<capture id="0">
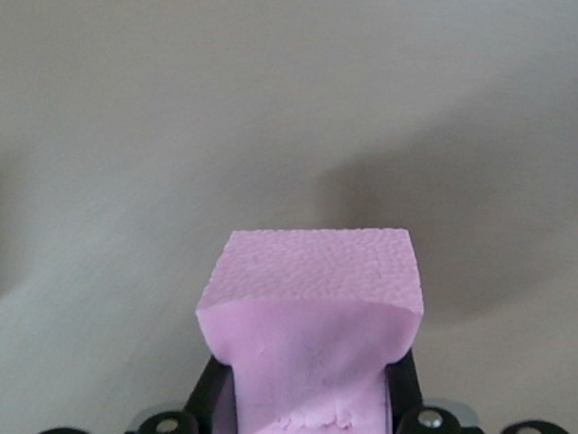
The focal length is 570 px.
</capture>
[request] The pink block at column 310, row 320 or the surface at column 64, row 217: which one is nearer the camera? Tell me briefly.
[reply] Closer: the pink block at column 310, row 320
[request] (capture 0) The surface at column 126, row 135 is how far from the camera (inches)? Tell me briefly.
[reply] Depth: 9.8 in.
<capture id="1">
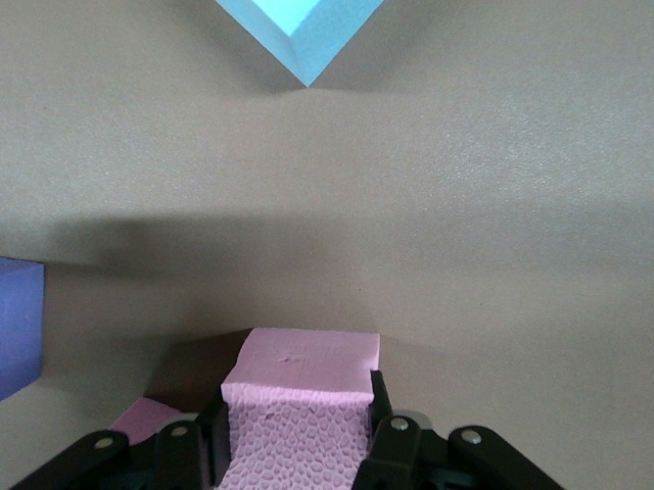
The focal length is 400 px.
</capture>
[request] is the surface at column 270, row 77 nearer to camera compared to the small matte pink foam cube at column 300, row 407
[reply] no
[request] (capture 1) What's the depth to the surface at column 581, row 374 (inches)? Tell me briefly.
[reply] 7.3 in or so.
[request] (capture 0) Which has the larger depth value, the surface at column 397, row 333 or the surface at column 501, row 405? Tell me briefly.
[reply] The surface at column 501, row 405 is the farther one.
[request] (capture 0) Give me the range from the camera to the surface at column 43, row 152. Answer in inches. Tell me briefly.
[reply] About 10.2 in from the camera.
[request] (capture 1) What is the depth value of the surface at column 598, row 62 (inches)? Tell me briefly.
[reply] Its depth is about 6.7 in.
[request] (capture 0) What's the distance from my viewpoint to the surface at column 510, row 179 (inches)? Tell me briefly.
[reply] Close to 8.7 in.
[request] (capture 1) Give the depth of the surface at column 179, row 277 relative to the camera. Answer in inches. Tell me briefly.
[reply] The surface at column 179, row 277 sits about 7.3 in away.
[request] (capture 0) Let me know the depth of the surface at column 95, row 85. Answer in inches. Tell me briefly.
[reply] The surface at column 95, row 85 sits about 9.7 in away.
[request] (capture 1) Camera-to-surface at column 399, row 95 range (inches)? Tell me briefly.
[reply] I'd estimate 6.9 in.
